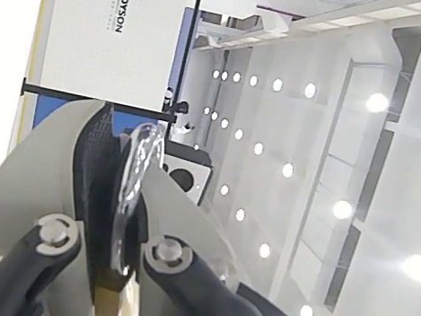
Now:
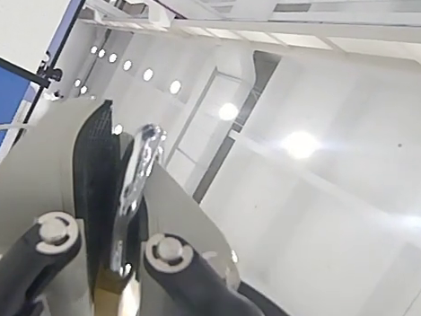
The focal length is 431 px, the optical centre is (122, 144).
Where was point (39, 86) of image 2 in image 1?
[167, 123]
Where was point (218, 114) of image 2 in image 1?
[366, 107]
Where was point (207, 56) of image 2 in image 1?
[339, 49]
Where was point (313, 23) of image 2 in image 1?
out of view
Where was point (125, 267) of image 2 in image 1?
moved
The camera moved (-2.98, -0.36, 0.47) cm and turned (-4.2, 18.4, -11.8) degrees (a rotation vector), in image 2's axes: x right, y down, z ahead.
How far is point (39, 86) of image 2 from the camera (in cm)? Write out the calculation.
Same point in image 1: (167, 123)
Lens distortion: small
Without the rotation = (167, 123) rotated by (4.2, -18.4, 11.8) degrees = (35, 86)
Shift in x = 35 − 39 = -4 px, too small to triangulate
Depth ≈ 323.1 cm
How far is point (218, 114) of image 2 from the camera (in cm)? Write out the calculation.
Same point in image 1: (366, 107)
Lens distortion: small
Without the rotation = (366, 107) rotated by (4.2, -18.4, 11.8) degrees = (213, 113)
Shift in x = 213 − 218 = -5 px, too small to triangulate
Depth ≈ 700.8 cm
